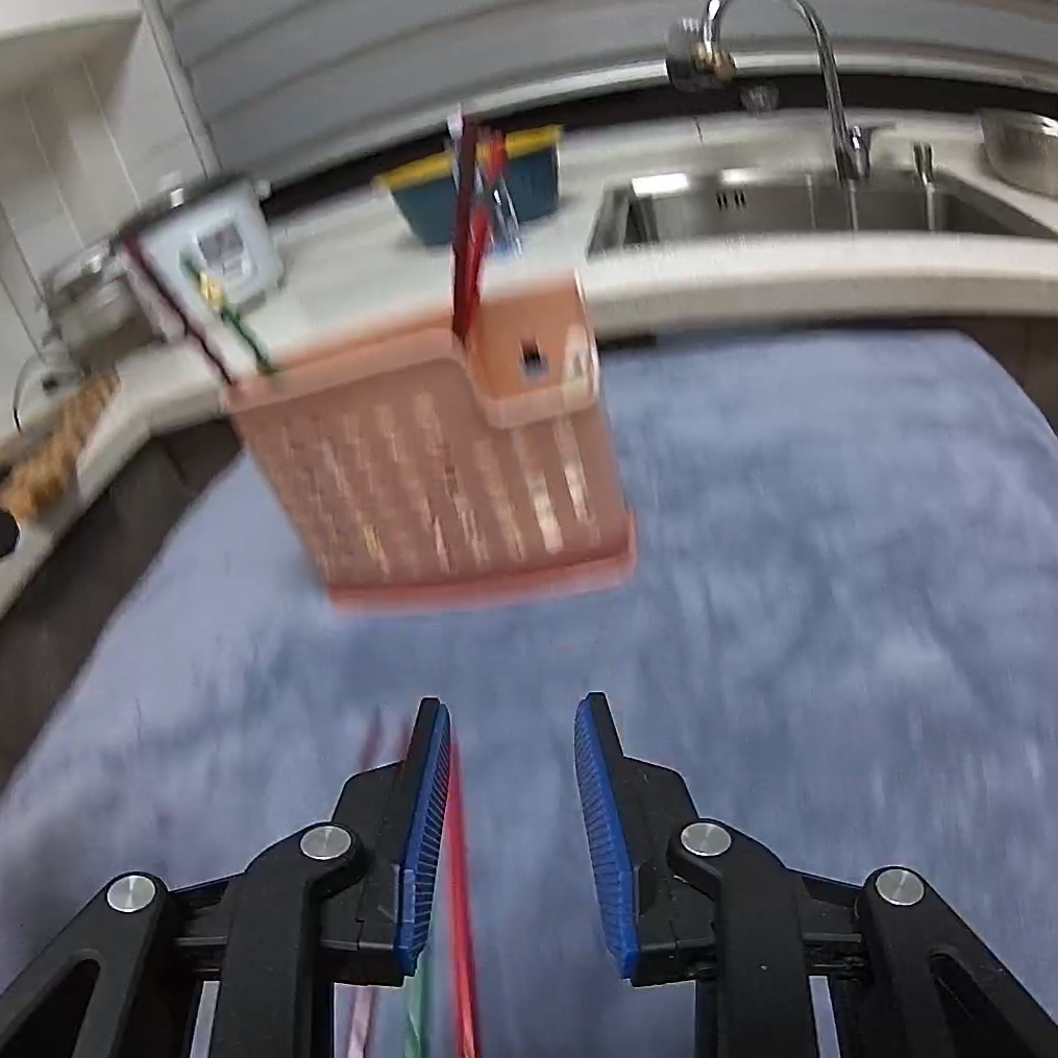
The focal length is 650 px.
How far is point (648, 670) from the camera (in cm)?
27.8
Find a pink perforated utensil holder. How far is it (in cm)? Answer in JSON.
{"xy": [434, 468], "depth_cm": 30.1}
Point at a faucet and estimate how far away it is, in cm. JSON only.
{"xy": [700, 64], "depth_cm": 58.7}
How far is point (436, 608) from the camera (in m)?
0.354
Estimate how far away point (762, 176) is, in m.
0.822
